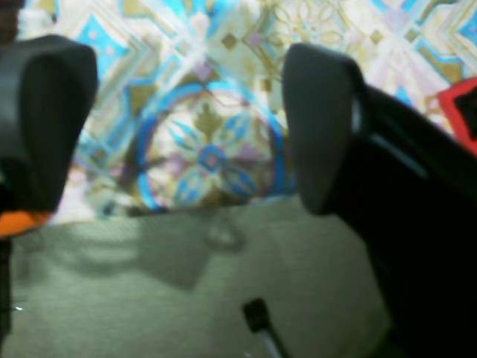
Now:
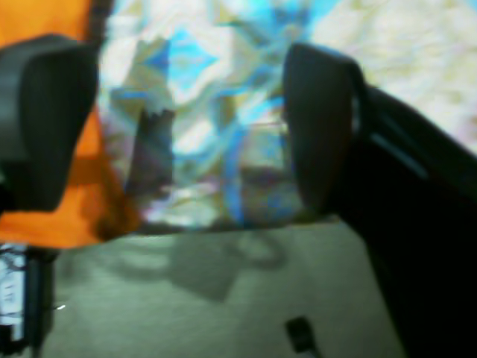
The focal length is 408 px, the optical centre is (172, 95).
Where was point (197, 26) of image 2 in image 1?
[108, 18]
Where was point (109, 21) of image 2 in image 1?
[21, 14]
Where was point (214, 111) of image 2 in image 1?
[125, 101]
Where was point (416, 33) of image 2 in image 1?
[316, 23]
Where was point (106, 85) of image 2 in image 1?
hidden
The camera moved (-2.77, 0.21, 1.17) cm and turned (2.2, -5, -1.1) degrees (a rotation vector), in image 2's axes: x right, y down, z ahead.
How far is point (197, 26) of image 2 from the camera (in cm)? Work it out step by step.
Match in image 1: (108, 18)
Lens distortion: small
Without the rotation = (108, 18) rotated by (-2.2, 5, 1.1) degrees = (146, 34)
Disparity in x = 146 − 197 = -51 px
Pixels from centre = 146 − 172 = -26 px
Depth = (focal length × move right − pixels from centre × move ahead) ÷ disparity = (408 × (-2.77) − (-26) × 1.17) ÷ (-51) = (-1130.16 − (-30.42)) ÷ (-51) = -1099.74 ÷ (-51) = 21.6 cm
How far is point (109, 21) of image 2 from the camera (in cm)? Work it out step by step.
Match in image 1: (21, 14)
Lens distortion: small
Without the rotation = (21, 14) rotated by (-2.2, 5, 1.1) degrees = (63, 30)
Disparity in x = 63 − 109 = -46 px
Pixels from centre = 63 − 172 = -109 px
Depth = (focal length × move right − pixels from centre × move ahead) ÷ disparity = (408 × (-2.77) − (-109) × 1.17) ÷ (-46) = (-1130.16 − (-127.53)) ÷ (-46) = -1002.63 ÷ (-46) = 21.8 cm
